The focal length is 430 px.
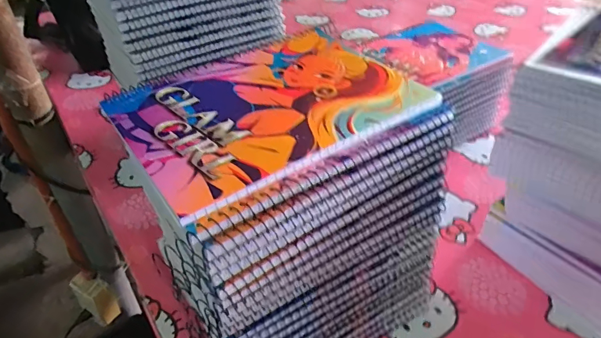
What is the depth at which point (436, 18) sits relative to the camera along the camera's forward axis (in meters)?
1.015

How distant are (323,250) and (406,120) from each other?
10.4 centimetres

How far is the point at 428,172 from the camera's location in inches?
12.56

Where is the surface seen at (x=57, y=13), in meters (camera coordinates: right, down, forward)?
(-0.439, -0.282, 0.772)

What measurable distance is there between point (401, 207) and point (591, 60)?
18.6 cm

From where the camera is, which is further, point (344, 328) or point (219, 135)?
point (344, 328)

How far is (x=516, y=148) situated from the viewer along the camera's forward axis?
0.377 m

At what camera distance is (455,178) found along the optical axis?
1.846 ft

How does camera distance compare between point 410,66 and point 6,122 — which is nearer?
point 410,66

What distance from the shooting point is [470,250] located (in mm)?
480

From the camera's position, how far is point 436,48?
0.613m

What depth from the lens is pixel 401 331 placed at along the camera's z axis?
406 millimetres

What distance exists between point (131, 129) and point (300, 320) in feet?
0.589

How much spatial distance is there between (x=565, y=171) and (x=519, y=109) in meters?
0.069

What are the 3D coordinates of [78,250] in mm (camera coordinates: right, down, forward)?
(-461, 168, 884)

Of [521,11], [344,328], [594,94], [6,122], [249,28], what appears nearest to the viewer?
[594,94]

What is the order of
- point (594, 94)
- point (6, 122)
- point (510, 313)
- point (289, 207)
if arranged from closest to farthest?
point (289, 207), point (594, 94), point (510, 313), point (6, 122)

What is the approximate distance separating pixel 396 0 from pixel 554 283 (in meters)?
0.873

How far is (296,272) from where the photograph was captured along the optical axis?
278 millimetres

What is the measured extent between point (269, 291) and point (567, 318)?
0.315 m

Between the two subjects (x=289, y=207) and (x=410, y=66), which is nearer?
(x=289, y=207)

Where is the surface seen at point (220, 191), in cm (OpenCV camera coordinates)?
(-4.3, 1.2, 22.9)

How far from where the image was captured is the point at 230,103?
299 millimetres
